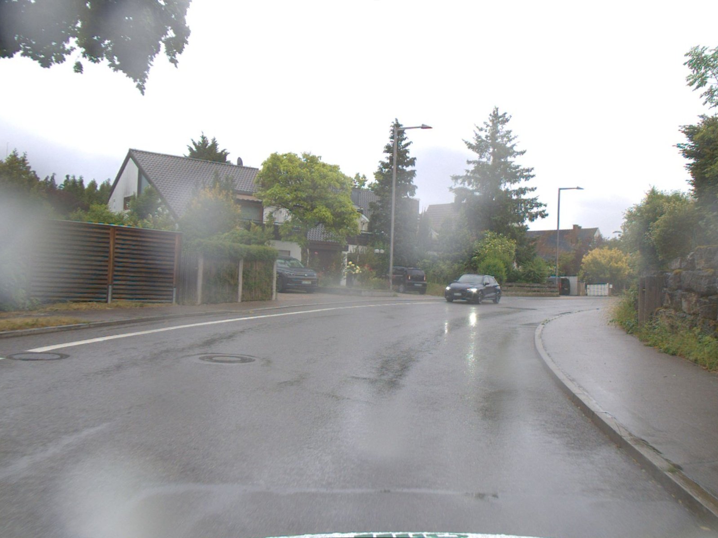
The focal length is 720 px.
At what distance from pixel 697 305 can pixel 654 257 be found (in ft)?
20.9

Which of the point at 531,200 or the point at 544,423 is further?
the point at 531,200

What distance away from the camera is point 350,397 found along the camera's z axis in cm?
829

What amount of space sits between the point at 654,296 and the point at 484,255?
3642 centimetres

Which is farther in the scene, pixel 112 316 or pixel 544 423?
pixel 112 316

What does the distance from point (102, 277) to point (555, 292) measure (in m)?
42.5

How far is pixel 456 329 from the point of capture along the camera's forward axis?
18447 millimetres

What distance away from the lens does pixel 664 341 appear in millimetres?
13798

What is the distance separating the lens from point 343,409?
757cm

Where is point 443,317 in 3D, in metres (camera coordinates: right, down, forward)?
(2.65, 1.46, 22.79)

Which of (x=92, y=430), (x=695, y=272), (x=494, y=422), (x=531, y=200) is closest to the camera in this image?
(x=92, y=430)

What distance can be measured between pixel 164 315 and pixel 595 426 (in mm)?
12914

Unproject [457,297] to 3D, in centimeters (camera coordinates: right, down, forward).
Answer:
(503, 141, 3710)

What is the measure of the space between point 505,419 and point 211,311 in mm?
13976

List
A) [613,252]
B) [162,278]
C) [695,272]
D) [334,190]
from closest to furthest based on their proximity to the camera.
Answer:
[695,272] → [162,278] → [334,190] → [613,252]

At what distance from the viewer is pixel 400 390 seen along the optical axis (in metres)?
8.84

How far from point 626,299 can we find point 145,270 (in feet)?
44.2

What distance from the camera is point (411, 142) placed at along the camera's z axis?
5052cm

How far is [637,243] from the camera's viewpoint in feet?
63.4

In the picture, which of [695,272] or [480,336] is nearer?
[695,272]

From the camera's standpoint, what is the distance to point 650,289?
16.3 m

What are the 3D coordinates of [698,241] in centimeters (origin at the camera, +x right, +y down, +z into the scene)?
(731, -57, 1548)

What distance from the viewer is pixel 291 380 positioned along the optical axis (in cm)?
918
